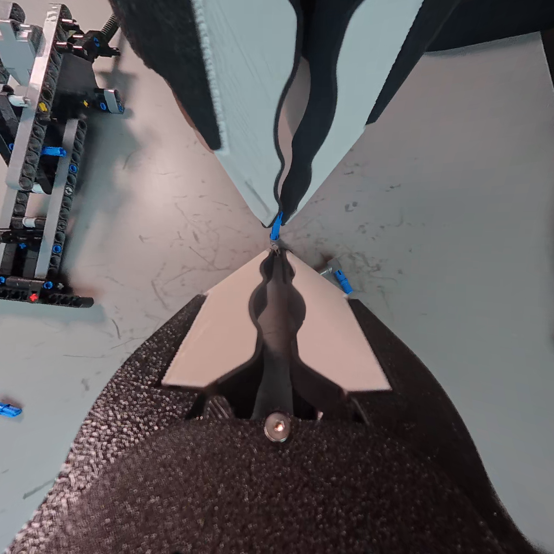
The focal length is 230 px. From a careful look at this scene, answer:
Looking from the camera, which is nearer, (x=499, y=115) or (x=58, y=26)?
(x=58, y=26)

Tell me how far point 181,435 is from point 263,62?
0.093 meters

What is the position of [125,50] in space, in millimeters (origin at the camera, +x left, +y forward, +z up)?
(132, 202, 196)

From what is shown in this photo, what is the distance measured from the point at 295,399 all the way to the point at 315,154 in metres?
0.128

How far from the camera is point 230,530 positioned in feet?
0.126

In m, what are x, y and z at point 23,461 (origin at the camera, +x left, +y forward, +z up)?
(0.145, 0.132, -0.105)

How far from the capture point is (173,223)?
164 millimetres

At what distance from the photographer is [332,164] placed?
0.103m

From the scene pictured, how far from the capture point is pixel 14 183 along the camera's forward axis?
5.05 inches

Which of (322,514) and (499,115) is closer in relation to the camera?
(322,514)

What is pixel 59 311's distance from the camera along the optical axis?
15.2 centimetres

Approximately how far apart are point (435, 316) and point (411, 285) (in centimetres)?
2.2

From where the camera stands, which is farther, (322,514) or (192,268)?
(192,268)

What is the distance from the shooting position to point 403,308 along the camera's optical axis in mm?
145

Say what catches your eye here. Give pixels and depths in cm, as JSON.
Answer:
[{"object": "blue pin", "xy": [276, 226], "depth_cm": 13.9}]

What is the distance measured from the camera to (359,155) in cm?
17.1

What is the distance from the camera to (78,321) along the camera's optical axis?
0.150 meters

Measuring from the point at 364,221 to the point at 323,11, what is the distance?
11.2 cm
